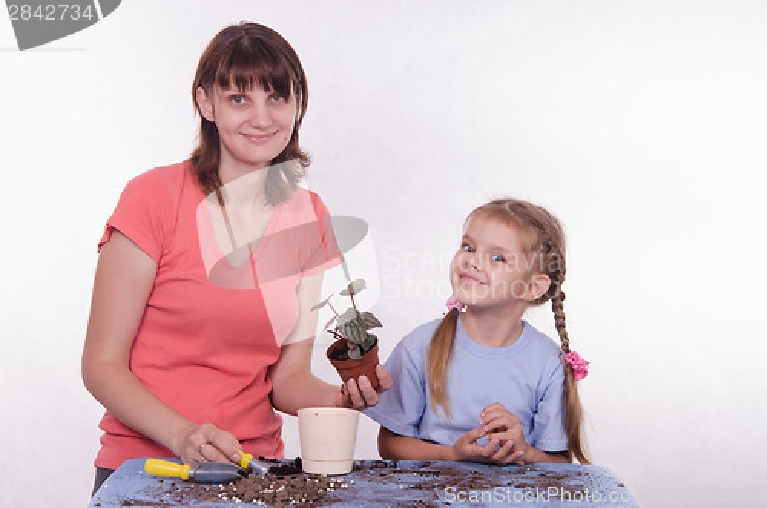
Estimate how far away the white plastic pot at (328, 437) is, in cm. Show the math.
Edge pixels: (328, 407), (328, 475)
Actual size ≈ 12.3 cm
Apparent size = 475 − 407 = 68 px
Focal length ≈ 860 px
Distance from the camera = focal length × actual size ÷ apparent size = 860 × 12.3 ÷ 68 = 155.6 cm
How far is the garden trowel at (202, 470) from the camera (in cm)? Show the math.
Edge pixels: (144, 468), (246, 475)
Actual size ≈ 17.8 cm
Apparent size = √((246 − 144)² + (475 − 468)²) = 102 px
Distance from the camera = focal length × actual size ÷ apparent size = 860 × 17.8 ÷ 102 = 150.1 cm
